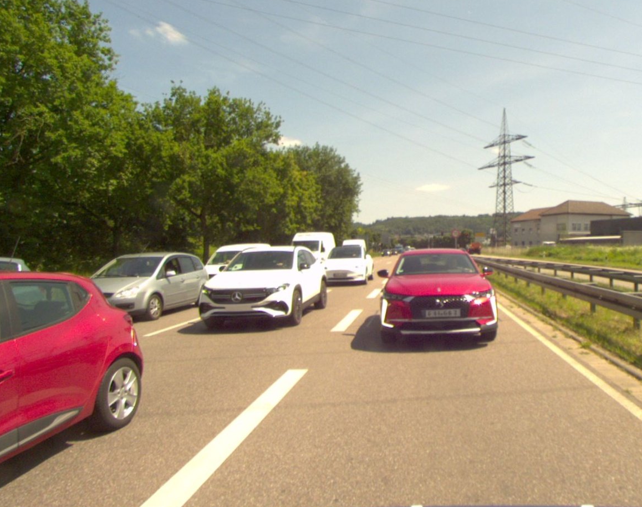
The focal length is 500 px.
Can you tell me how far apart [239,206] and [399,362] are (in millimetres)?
24136

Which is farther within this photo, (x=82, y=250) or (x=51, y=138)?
(x=82, y=250)

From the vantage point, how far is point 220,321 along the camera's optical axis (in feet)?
32.7

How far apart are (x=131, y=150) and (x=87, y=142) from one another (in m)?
1.95

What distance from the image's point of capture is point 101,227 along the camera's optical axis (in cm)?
4229

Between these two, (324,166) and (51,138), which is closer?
(51,138)

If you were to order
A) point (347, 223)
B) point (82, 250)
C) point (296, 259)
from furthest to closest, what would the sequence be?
point (347, 223), point (82, 250), point (296, 259)

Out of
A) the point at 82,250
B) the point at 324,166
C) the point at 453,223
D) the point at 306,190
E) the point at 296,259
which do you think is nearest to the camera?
the point at 296,259

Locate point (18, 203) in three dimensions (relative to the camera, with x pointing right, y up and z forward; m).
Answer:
(-13.37, 2.27, 26.32)

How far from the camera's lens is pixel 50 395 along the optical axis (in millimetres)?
4092

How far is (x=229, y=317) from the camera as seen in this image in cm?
966

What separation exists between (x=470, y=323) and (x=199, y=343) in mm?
5079

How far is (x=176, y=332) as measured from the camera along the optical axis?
11.3 m

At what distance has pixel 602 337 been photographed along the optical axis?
24.0ft

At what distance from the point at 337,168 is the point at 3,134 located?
121 ft

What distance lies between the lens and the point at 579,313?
9632mm

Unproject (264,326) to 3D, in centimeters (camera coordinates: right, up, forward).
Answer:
(-109, -158, 1136)

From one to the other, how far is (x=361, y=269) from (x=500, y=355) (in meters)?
13.3

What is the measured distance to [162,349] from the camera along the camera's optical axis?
9436mm

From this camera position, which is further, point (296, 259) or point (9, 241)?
point (9, 241)

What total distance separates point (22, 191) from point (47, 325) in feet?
84.0

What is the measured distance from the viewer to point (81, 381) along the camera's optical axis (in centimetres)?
436

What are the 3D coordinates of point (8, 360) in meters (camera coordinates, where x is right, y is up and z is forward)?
(-2.00, -0.71, 3.82)
